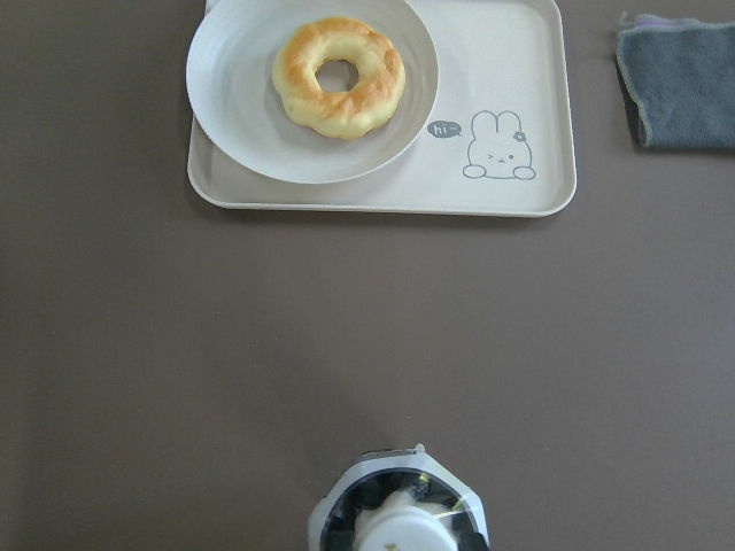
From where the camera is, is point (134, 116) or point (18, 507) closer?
point (18, 507)

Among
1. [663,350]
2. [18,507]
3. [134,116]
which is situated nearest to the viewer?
[18,507]

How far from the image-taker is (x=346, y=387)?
0.39m

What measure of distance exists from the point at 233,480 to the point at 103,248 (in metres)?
0.20

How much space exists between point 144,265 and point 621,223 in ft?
1.24

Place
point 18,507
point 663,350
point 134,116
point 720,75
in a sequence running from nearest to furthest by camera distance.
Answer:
point 18,507 → point 663,350 → point 134,116 → point 720,75

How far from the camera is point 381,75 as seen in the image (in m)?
0.42

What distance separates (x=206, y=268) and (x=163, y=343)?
0.06 m

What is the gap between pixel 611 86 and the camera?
1.530ft

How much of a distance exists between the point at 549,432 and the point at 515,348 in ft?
0.21

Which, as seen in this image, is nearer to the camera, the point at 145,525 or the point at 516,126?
the point at 145,525

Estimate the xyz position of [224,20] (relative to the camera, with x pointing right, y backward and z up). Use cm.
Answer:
(-11.8, -43.8, 21.2)

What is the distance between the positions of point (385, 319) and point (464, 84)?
0.22 meters

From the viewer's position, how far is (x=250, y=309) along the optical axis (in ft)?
1.32

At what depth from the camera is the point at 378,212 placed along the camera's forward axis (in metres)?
0.43

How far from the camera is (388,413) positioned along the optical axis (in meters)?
0.39

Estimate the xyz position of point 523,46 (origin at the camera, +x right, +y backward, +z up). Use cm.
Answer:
(13.6, -47.0, 20.4)

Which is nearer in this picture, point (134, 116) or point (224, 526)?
point (224, 526)

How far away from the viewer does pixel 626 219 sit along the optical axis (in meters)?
0.43

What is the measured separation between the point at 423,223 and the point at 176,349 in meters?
0.21

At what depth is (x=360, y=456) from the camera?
0.38 meters

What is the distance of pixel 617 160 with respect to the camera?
44.8 cm

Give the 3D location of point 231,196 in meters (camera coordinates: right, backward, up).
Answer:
(-0.107, -0.419, 0.064)
